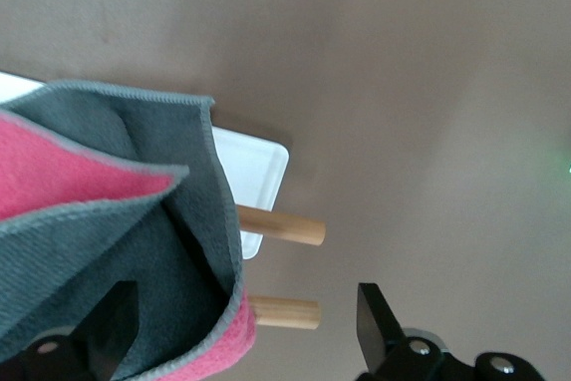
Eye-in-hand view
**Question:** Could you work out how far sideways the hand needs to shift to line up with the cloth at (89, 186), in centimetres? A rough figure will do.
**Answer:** 7 centimetres to the left

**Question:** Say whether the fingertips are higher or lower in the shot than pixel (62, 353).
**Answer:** higher

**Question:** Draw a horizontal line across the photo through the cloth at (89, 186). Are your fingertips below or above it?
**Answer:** below

